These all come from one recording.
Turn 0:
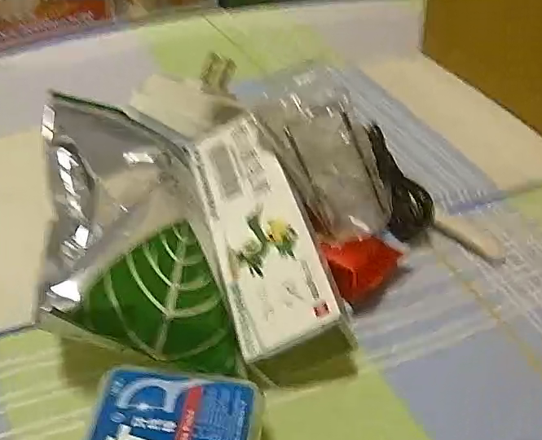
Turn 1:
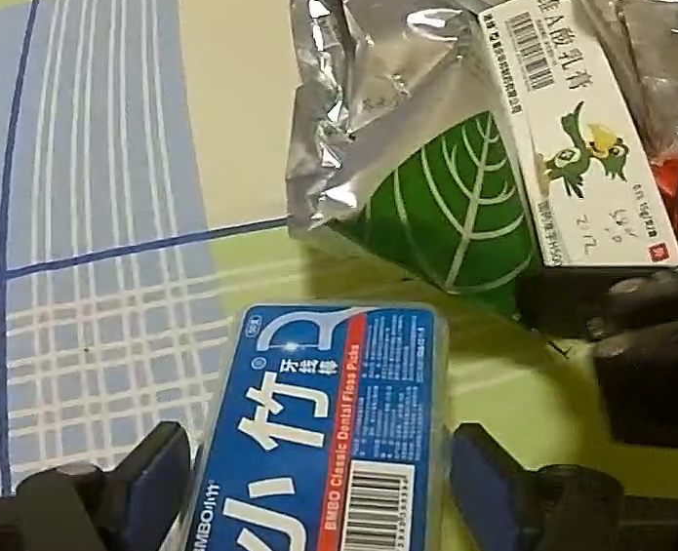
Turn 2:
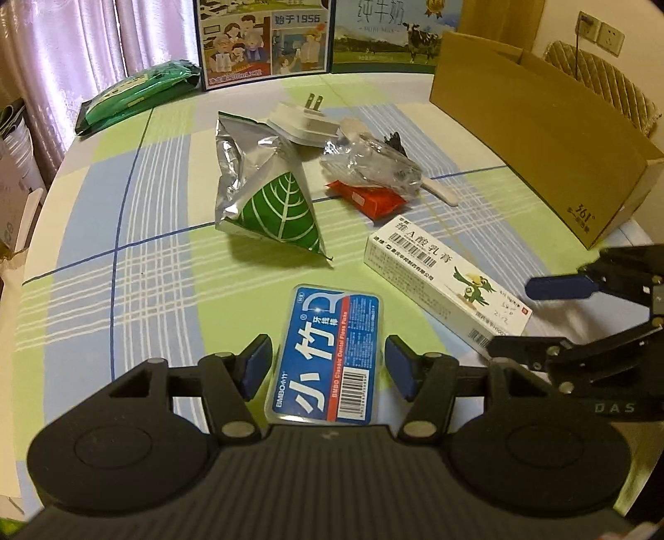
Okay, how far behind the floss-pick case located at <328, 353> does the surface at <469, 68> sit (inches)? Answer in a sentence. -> The surface at <469, 68> sits 6.9 inches further back.
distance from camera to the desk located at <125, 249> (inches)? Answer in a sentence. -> I'd say 9.0 inches.
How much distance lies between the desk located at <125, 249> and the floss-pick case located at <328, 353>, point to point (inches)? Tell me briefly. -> roughly 7.9 inches
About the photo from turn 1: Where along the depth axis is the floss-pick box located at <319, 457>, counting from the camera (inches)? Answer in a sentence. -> The camera is 5.4 inches from the floss-pick box located at <319, 457>.
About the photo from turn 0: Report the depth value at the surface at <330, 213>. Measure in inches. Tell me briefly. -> 10.4 inches from the camera.
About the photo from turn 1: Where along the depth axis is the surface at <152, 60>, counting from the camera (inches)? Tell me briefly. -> Close to 11.5 inches.
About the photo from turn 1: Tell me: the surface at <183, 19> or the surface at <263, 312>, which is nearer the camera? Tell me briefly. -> the surface at <263, 312>
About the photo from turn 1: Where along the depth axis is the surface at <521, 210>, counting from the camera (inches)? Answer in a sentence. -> It's roughly 8.4 inches from the lens.
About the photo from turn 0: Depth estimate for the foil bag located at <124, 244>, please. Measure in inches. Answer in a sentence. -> It's 8.7 inches away.
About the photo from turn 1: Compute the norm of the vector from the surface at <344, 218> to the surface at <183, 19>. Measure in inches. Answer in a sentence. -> That's roughly 6.8 inches.
